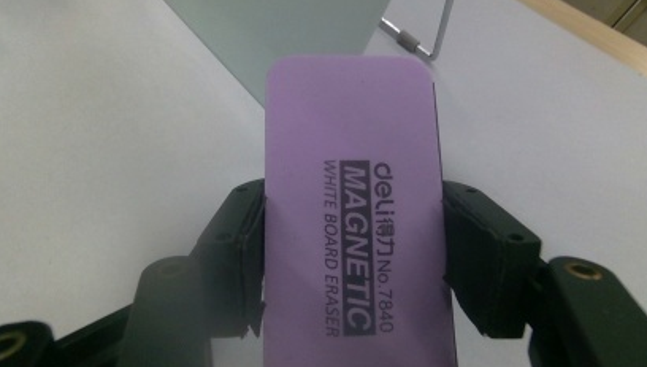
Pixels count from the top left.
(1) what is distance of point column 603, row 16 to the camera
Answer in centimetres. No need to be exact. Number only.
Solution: 119
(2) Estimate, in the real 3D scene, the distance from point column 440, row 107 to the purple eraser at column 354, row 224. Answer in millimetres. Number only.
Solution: 191
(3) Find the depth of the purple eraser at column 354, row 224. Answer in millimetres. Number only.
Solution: 86
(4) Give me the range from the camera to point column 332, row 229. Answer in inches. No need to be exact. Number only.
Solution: 3
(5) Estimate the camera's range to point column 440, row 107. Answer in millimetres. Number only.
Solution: 249
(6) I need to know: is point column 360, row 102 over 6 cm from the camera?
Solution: yes
